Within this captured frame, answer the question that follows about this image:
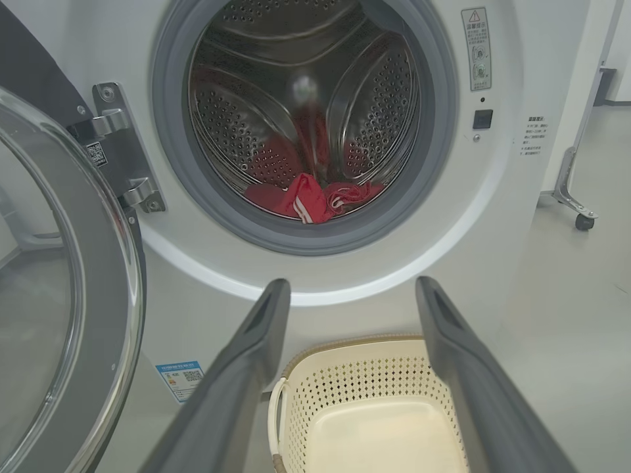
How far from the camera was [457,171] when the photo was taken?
0.362 m

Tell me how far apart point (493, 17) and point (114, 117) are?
361mm

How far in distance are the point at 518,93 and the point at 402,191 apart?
155mm

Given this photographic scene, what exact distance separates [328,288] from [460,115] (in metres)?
0.264

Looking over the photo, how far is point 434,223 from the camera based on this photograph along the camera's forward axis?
1.296ft

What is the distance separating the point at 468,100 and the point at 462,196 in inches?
4.23

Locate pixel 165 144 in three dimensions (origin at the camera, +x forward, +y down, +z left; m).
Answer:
(0.336, -0.091, 0.147)

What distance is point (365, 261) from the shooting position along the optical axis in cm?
42.3

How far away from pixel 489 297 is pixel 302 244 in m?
0.293

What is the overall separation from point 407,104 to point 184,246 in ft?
1.021

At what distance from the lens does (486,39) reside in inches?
11.69

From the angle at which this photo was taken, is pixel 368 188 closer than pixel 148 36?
No

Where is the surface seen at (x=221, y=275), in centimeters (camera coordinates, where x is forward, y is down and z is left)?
(41.5, 5.0, 11.6)

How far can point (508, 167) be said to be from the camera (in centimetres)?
34.9

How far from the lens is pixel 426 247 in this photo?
0.411 m

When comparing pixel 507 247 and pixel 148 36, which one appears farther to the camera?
pixel 507 247

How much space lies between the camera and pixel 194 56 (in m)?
0.319

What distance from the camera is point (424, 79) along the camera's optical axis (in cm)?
32.9

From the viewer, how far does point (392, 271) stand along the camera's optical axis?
0.427 m

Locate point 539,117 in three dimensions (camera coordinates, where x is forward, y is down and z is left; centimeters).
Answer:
(32.2, -12.8, -24.0)
